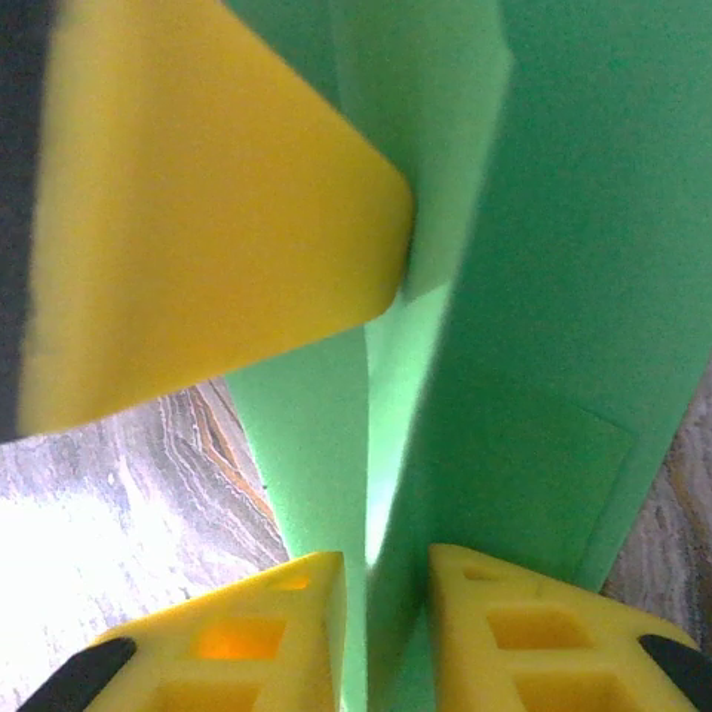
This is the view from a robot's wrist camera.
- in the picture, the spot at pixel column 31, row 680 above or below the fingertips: below
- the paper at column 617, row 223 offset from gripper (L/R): 1.1 in to the right
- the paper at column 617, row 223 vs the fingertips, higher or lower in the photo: higher
